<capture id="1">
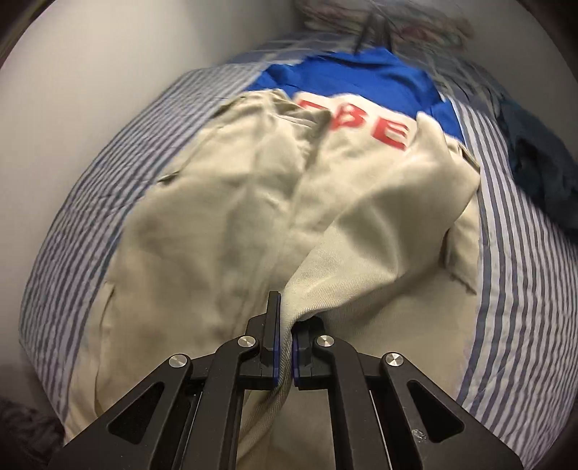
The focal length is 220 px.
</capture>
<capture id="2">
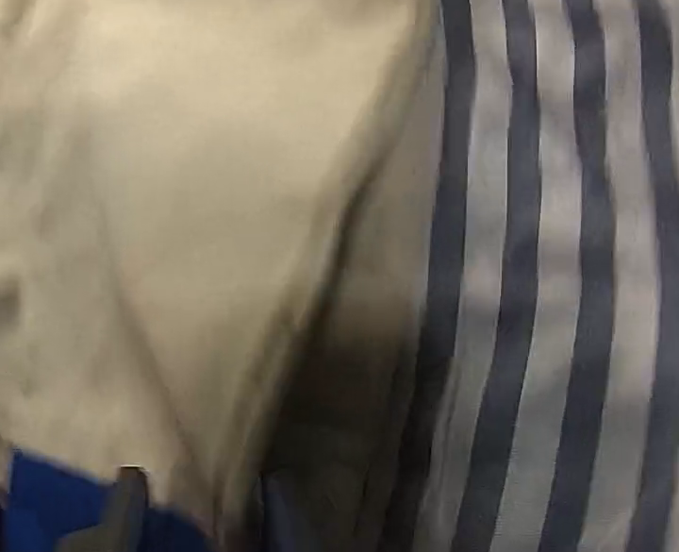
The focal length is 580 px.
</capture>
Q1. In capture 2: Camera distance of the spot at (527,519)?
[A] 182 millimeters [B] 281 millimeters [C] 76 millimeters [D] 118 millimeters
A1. [D]

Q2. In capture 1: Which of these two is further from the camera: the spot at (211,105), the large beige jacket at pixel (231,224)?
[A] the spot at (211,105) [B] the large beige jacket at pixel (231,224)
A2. [A]

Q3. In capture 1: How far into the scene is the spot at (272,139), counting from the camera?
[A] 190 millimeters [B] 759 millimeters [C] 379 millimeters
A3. [A]

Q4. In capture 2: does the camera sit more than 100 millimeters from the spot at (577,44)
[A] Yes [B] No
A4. [A]

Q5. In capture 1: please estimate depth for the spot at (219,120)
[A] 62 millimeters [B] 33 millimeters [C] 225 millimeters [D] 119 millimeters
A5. [C]

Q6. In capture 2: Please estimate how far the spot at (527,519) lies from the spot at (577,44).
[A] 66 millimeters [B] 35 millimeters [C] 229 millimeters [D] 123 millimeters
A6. [D]

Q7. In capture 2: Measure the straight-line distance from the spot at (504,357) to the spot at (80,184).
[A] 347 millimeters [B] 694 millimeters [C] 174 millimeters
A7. [C]

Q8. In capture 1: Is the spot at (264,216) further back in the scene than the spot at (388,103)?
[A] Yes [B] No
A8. [B]

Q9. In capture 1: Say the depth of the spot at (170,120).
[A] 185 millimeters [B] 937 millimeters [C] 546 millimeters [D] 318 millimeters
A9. [D]

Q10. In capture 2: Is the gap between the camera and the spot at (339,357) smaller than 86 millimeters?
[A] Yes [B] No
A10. [B]

